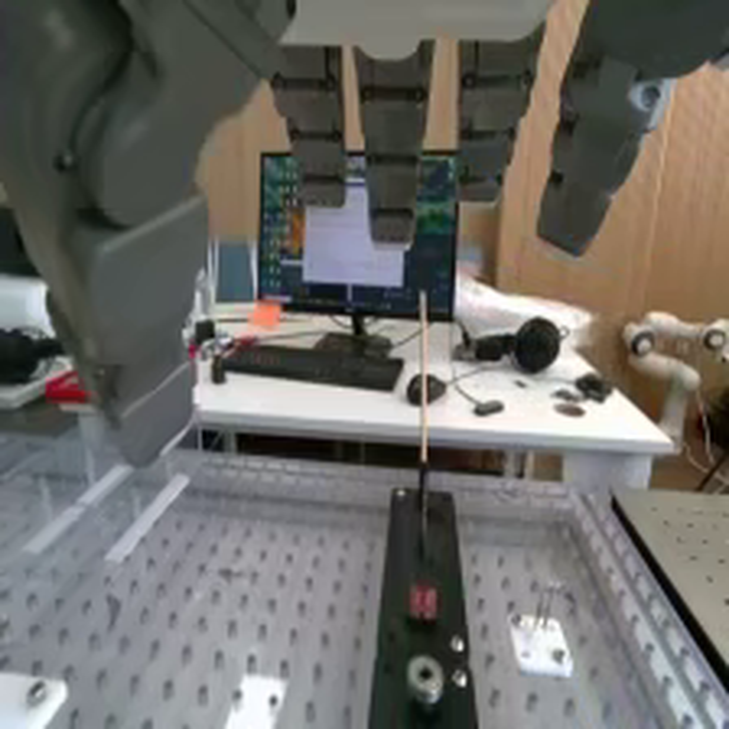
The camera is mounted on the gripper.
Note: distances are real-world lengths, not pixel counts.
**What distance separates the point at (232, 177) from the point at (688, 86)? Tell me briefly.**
It's about 2756 mm.

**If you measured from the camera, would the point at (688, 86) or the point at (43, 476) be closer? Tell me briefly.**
The point at (43, 476) is closer.

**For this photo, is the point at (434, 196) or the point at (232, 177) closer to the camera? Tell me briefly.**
The nearer one is the point at (434, 196).

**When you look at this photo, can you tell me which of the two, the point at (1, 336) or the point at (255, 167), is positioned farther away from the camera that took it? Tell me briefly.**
The point at (255, 167), it's more distant.

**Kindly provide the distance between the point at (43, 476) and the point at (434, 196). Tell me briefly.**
My estimate is 923 mm.

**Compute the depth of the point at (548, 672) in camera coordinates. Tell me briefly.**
Maybe 318 mm.

